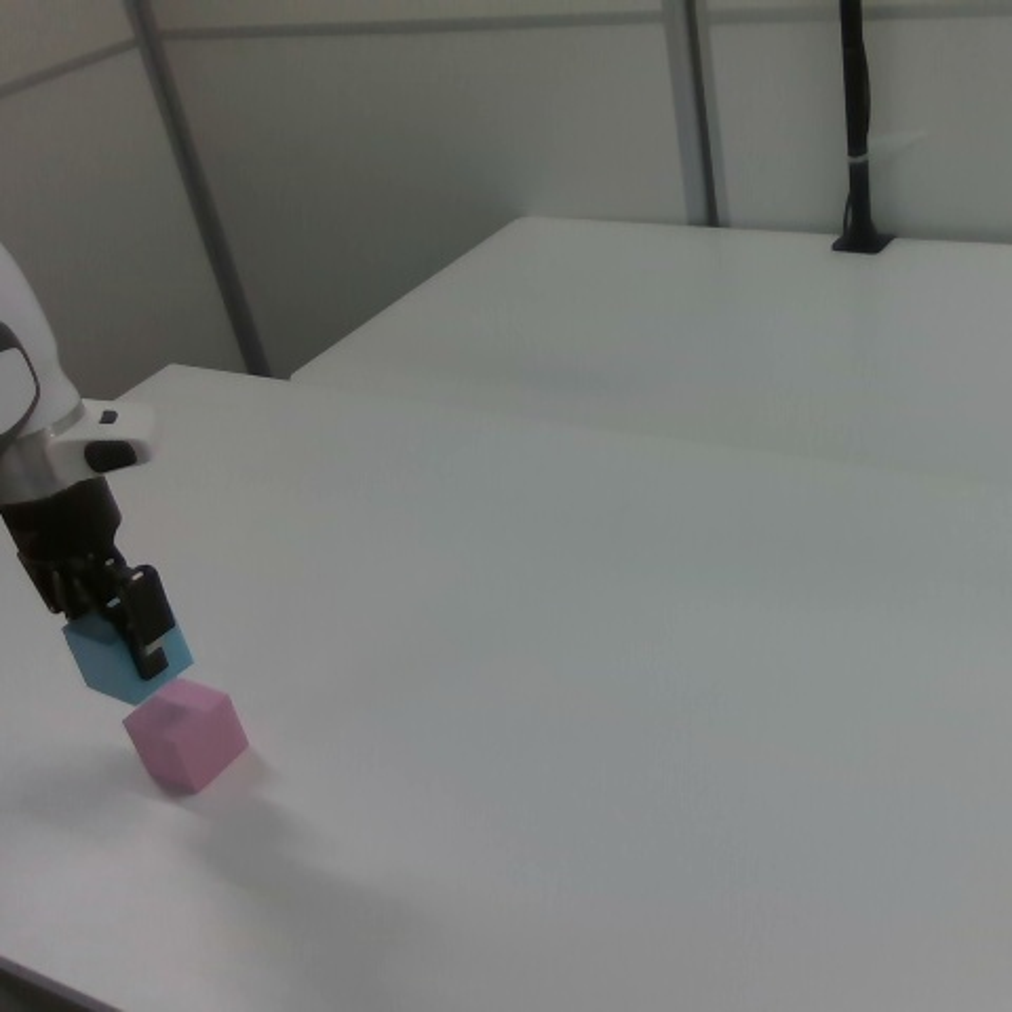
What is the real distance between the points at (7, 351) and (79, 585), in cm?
21.1
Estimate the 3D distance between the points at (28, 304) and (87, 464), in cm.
11.6
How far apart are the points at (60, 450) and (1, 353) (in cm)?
9.9
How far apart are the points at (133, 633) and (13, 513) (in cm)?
12.7
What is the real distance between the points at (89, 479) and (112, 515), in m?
0.032
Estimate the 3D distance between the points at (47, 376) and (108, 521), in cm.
12.0
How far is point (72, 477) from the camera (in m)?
0.905
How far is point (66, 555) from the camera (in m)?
0.932
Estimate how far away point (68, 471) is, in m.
0.901
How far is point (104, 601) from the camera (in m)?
0.966
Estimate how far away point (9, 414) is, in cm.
81.8
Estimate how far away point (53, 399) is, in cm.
89.1
